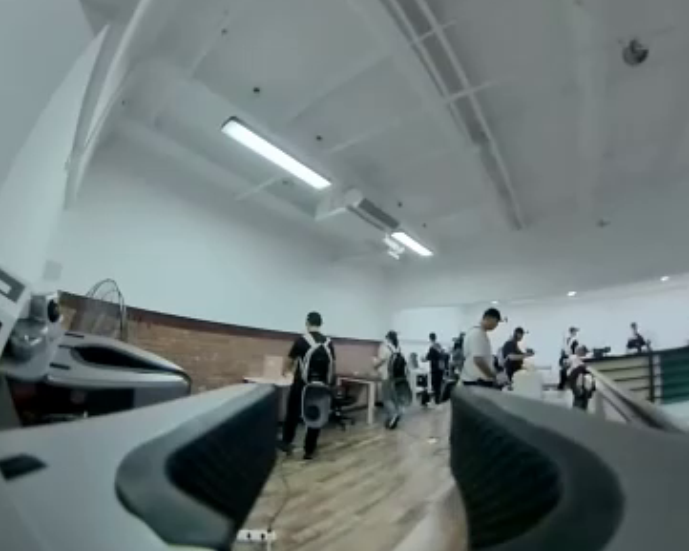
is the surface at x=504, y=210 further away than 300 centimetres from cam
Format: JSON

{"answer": true}

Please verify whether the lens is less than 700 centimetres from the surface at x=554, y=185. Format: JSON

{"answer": true}

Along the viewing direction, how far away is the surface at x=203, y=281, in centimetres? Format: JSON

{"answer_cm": 342.0}

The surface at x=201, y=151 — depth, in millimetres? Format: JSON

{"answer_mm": 3029}

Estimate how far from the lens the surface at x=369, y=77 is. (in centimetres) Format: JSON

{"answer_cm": 216.2}

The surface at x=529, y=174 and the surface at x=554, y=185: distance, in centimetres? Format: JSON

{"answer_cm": 57.9}

